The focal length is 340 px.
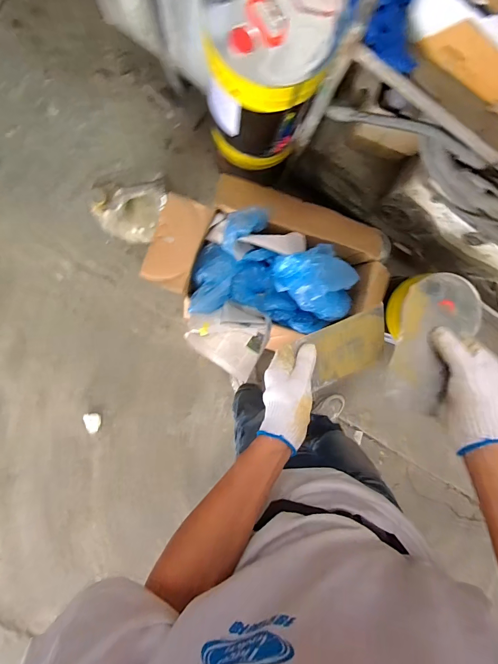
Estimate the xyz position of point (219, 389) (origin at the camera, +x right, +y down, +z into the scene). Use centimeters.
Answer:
(-12.3, 23.9, 138.2)

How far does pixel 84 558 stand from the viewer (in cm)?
137.5

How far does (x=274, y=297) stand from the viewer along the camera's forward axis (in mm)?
1036

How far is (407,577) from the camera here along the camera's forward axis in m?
0.34

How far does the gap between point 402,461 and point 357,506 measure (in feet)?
3.81

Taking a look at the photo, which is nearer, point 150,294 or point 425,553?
point 425,553

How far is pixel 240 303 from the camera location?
1.03 metres

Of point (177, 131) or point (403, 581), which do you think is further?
point (177, 131)

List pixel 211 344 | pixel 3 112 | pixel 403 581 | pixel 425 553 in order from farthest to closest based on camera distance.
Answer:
pixel 3 112 > pixel 211 344 > pixel 425 553 > pixel 403 581

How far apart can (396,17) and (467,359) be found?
570 mm

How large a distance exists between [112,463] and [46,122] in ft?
4.36

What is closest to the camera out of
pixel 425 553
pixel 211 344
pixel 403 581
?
pixel 403 581

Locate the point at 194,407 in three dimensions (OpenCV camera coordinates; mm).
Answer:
(-225, 315, 1390)

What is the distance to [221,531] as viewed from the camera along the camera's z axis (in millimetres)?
369

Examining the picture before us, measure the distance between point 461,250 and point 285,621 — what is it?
1.18m

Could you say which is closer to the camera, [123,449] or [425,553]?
[425,553]

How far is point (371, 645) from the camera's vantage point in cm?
25.2

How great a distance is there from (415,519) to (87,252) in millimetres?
1794

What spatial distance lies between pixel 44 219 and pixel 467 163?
138.5cm

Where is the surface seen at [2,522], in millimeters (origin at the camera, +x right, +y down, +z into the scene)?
(-957, 741, 1303)

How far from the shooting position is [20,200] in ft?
4.22

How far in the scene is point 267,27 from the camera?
612 mm

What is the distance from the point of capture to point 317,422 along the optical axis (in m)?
1.24
